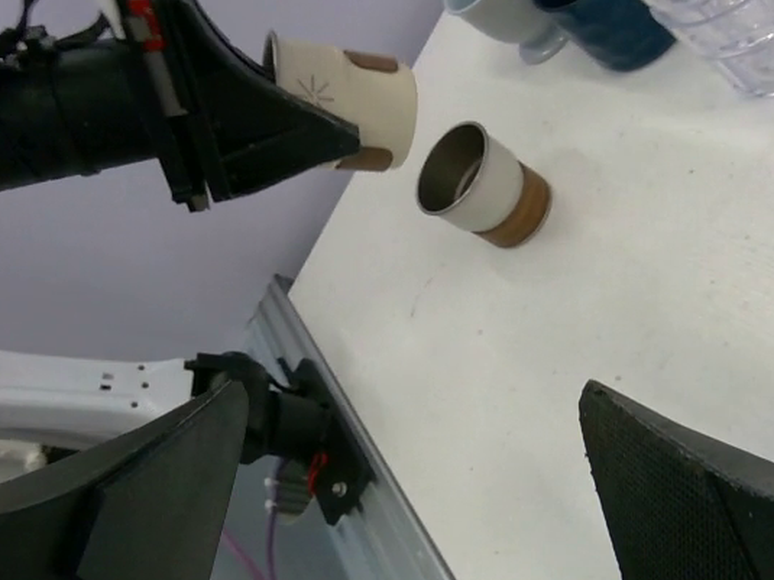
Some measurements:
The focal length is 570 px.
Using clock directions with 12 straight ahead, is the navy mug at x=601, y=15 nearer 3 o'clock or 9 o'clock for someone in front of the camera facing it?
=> 9 o'clock
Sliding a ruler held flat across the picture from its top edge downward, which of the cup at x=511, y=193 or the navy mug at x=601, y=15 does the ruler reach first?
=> the navy mug
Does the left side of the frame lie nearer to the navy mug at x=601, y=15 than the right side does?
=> no
